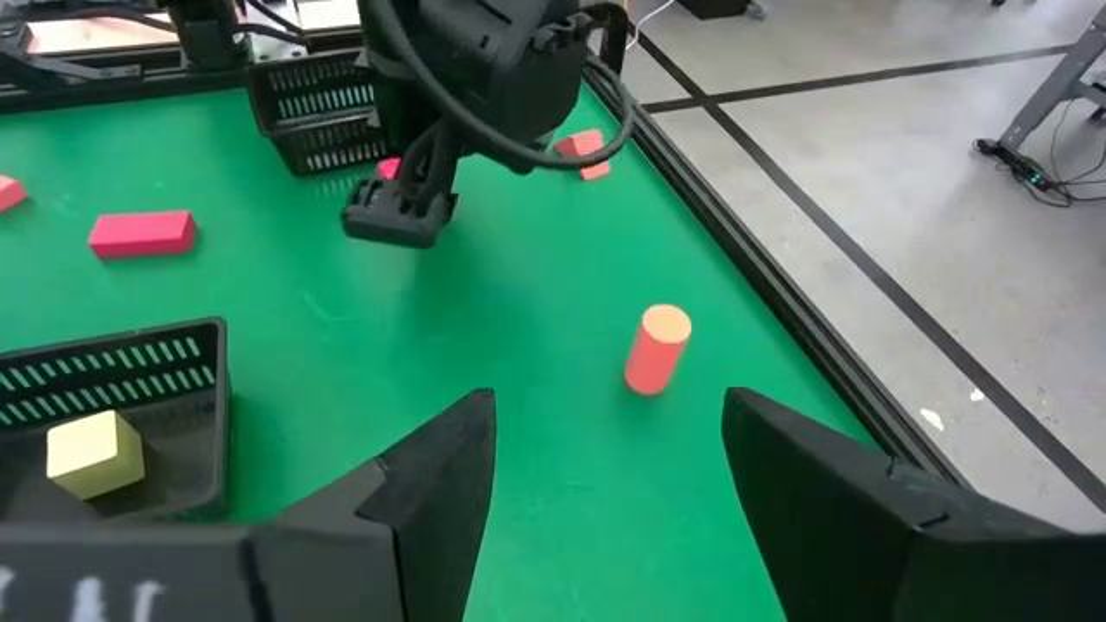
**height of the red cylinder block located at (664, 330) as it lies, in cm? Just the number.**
6.1

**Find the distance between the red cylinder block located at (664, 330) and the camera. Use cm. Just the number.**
32.6

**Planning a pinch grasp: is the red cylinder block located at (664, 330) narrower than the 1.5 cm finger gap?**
No

